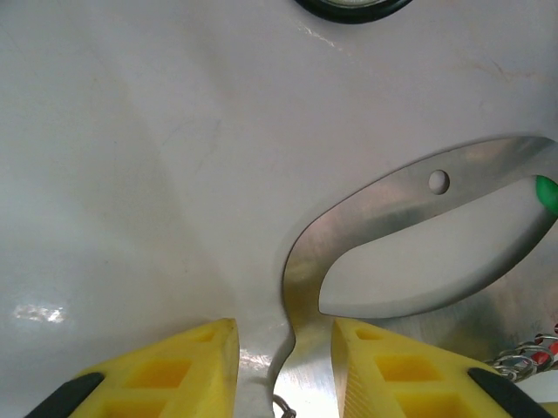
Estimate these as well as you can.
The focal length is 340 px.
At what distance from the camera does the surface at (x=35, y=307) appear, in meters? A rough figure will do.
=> Roughly 0.08 meters from the viewpoint.
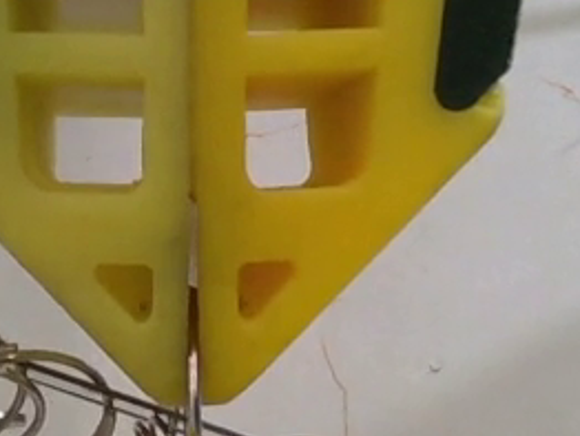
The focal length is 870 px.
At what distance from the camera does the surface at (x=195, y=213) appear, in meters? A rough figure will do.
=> Roughly 0.08 meters from the viewpoint.
